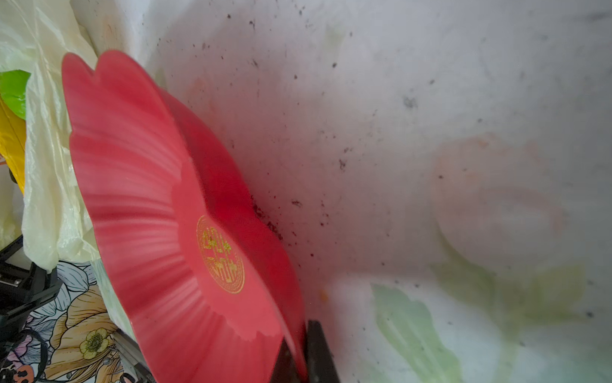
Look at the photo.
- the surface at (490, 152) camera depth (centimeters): 8
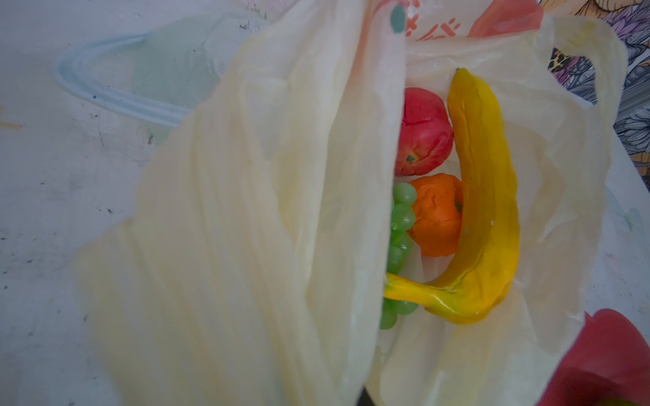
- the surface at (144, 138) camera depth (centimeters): 17
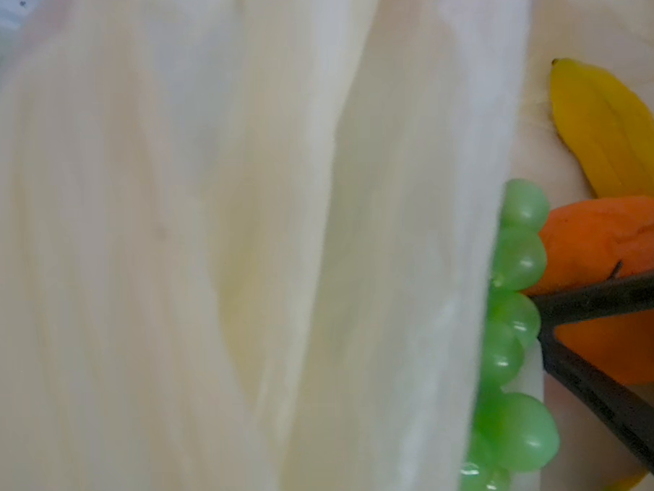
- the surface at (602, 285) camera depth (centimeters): 16
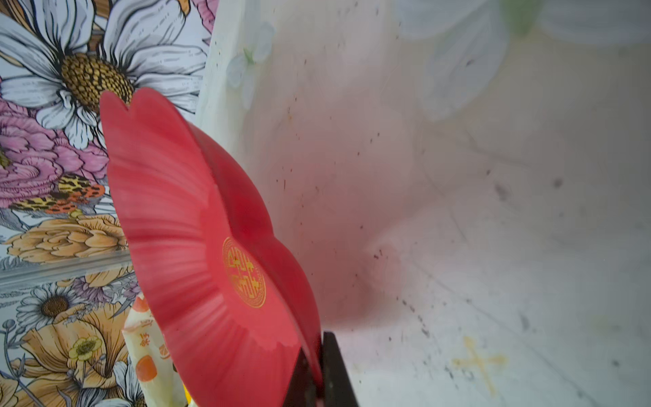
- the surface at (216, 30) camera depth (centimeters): 31
